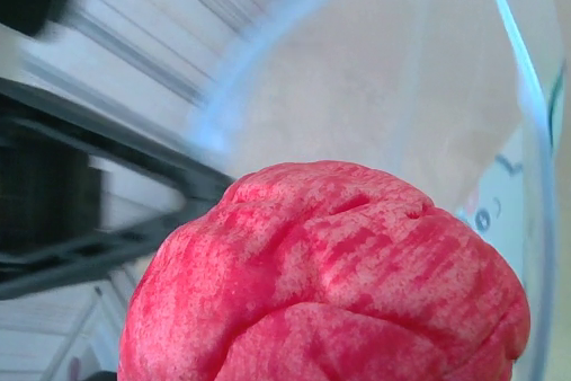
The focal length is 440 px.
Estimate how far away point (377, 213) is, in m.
0.08
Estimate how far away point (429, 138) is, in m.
0.41
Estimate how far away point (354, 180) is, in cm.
8.4
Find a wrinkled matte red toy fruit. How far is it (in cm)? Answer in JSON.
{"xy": [323, 340], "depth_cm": 6.6}
